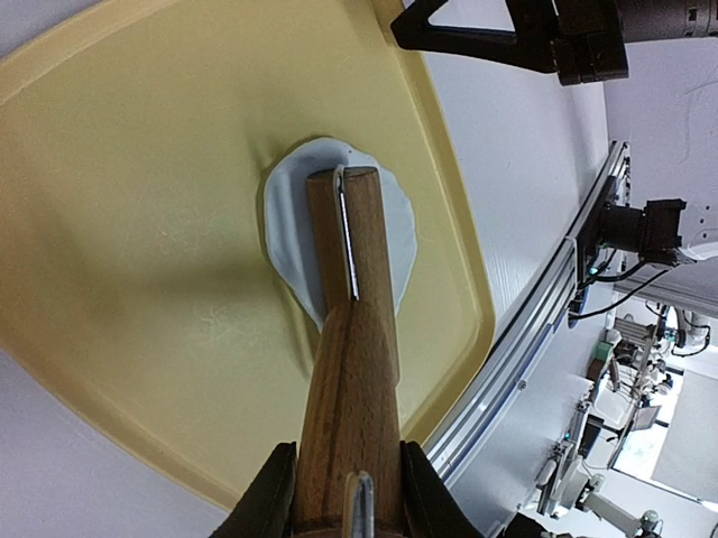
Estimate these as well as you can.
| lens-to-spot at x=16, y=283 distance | 0.093 m |
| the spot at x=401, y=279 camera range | 0.199 m |
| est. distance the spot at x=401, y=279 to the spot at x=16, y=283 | 0.173 m |
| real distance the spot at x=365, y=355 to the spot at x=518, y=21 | 0.145 m |
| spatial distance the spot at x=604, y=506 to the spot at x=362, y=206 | 1.039 m |
